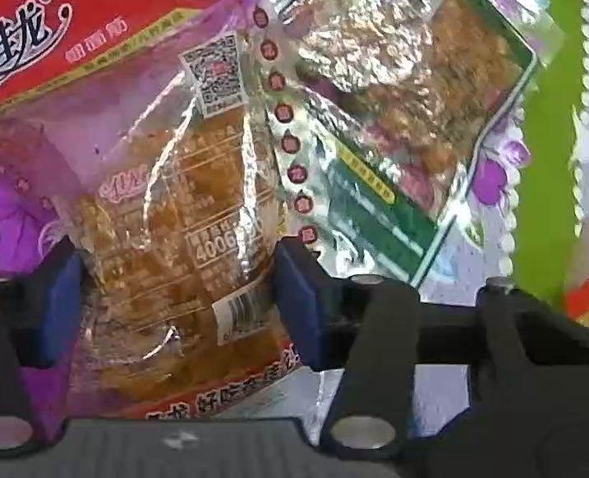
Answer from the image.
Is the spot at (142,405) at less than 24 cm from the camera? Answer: yes
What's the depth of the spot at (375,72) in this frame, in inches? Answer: The depth is 7.9 in.
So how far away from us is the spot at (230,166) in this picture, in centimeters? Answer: 14.9 cm or so.
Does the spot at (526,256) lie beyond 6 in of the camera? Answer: yes
